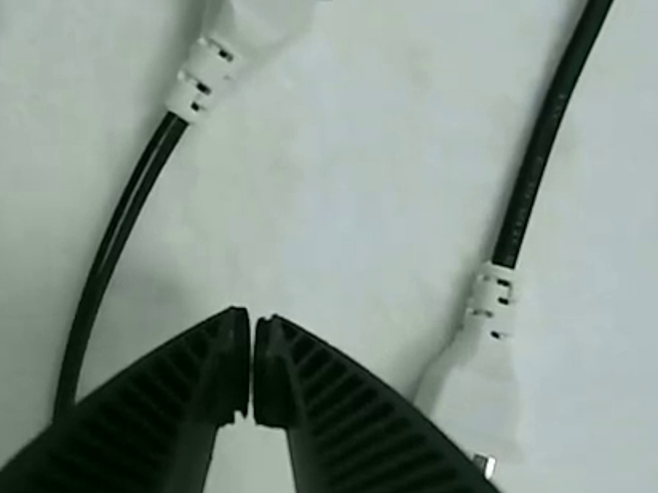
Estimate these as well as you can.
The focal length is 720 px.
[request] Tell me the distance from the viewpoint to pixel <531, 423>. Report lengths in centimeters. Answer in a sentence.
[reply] From the viewpoint of this photo, pixel <531, 423> is 16.7 cm away.
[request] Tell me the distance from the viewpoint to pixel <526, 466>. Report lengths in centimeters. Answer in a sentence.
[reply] From the viewpoint of this photo, pixel <526, 466> is 16.7 cm away.
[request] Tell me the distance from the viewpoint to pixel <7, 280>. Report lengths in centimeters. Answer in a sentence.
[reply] From the viewpoint of this photo, pixel <7, 280> is 14.0 cm away.
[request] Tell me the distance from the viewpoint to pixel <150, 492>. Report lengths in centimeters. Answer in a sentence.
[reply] From the viewpoint of this photo, pixel <150, 492> is 8.5 cm away.
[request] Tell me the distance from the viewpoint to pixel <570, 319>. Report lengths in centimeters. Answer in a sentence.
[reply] From the viewpoint of this photo, pixel <570, 319> is 16.9 cm away.
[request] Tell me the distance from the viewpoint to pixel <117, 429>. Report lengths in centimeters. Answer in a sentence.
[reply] From the viewpoint of this photo, pixel <117, 429> is 9.4 cm away.
